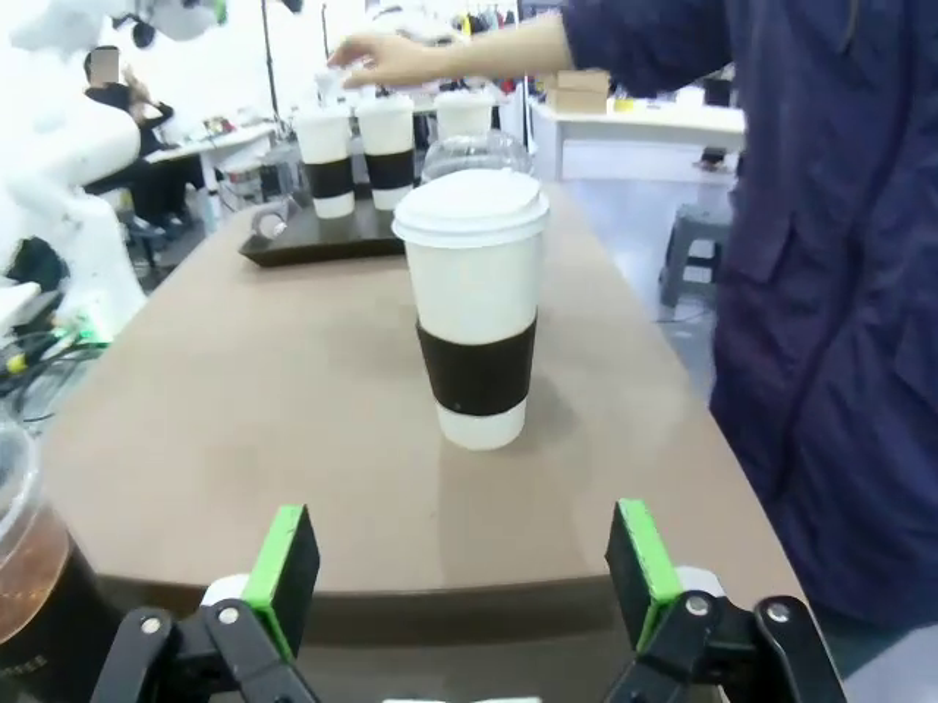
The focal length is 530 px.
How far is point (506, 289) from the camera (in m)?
0.286
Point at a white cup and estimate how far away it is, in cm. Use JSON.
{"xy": [471, 227], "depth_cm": 25.9}
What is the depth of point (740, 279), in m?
0.383
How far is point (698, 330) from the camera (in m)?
2.097
